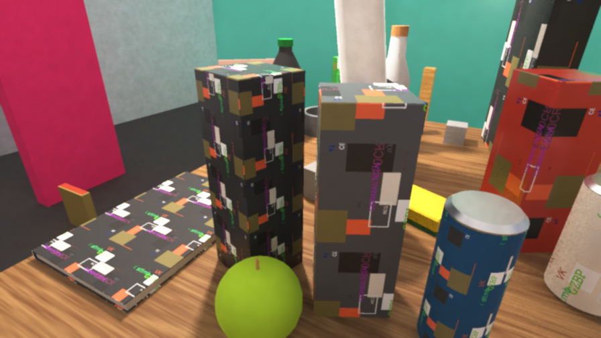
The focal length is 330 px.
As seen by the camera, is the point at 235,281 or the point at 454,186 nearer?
the point at 235,281

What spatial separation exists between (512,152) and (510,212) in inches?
7.21

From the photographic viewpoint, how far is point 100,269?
1.130ft

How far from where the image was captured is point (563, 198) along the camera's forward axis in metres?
0.361

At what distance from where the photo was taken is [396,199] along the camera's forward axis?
25.2cm

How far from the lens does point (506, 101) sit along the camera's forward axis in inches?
15.08

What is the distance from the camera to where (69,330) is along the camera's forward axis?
29.2 cm

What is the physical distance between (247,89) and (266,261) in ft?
0.460

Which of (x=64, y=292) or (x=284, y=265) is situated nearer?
(x=284, y=265)

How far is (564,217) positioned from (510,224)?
22.7cm

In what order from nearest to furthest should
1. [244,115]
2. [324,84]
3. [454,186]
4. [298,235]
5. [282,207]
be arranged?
1. [244,115]
2. [324,84]
3. [282,207]
4. [298,235]
5. [454,186]

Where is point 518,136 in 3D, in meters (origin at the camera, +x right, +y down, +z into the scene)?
(0.238, -0.036, 0.364)

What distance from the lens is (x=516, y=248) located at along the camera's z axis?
217mm

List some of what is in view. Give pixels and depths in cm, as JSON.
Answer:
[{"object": "book", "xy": [136, 242], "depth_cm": 38.5}, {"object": "box", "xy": [254, 158], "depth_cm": 27.7}]

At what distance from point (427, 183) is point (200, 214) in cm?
36.0

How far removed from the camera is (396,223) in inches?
10.31

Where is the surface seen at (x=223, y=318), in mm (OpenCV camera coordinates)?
(-59, 115, 255)

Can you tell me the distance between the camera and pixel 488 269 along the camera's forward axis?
0.221m
